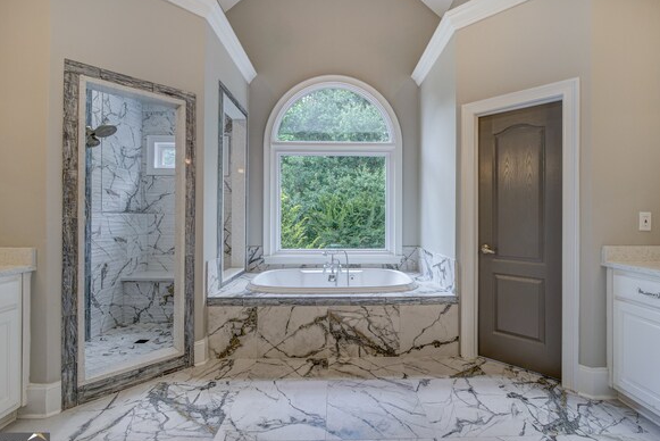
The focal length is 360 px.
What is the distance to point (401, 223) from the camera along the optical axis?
3.95 metres

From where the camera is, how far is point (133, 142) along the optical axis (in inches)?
152

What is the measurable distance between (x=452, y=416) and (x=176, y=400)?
5.42 ft

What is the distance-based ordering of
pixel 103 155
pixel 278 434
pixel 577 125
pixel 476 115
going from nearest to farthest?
pixel 278 434 < pixel 577 125 < pixel 476 115 < pixel 103 155

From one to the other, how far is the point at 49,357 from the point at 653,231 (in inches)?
147

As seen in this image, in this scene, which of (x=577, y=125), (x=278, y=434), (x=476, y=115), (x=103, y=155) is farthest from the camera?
(x=103, y=155)

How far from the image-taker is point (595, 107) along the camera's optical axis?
87.6 inches

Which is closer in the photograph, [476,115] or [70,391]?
[70,391]

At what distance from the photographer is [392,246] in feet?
13.1

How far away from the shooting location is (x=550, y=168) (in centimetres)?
247

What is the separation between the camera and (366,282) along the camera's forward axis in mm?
3752

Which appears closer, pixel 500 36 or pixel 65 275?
pixel 65 275

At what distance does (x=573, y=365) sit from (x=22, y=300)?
334cm

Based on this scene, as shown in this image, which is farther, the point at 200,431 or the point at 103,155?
the point at 103,155

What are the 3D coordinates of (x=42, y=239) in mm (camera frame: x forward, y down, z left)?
(2097, 105, 1632)

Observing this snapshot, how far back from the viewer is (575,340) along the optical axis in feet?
7.58

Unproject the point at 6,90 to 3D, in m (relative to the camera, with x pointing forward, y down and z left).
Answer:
(2.09, -0.74, 1.84)

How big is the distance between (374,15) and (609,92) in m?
2.55

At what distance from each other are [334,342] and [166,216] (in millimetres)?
2372

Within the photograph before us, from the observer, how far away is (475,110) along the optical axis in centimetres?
273

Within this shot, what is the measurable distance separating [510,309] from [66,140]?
3.17m

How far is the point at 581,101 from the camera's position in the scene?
2.26 m

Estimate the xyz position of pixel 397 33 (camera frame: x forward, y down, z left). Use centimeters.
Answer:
(389, -205, -74)
